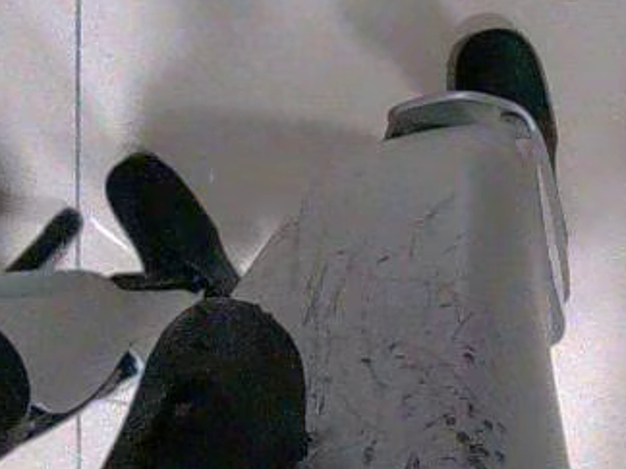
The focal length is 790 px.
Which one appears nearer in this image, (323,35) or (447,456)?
(447,456)

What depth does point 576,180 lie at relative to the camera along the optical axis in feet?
1.781

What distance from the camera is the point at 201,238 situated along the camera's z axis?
2.015 feet

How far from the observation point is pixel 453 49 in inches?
21.23

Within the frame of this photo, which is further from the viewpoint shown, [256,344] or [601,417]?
[601,417]

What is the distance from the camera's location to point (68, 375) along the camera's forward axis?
418 millimetres

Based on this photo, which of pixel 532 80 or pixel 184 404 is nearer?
pixel 184 404

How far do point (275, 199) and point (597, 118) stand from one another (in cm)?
24.9

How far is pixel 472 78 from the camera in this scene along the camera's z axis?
0.523 m

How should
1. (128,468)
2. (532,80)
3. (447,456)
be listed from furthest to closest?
(532,80), (447,456), (128,468)

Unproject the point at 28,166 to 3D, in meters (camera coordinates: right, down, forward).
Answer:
(-0.228, -0.055, 0.670)

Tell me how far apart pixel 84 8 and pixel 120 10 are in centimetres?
2.9

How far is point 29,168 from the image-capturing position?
67.0cm

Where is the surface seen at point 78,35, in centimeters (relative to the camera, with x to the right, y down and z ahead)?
(-17.3, -15.0, 61.6)

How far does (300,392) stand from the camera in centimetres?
8.8

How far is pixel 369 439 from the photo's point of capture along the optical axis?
104 mm

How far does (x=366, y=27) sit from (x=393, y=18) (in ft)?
0.068

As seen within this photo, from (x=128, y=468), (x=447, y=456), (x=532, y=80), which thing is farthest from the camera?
(x=532, y=80)

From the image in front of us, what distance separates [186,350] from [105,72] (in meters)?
0.568

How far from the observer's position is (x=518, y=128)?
0.362m

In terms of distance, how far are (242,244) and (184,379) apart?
1.805ft

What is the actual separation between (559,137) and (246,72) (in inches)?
9.22

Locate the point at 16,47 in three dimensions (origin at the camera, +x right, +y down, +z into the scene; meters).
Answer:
(-0.224, -0.144, 0.634)
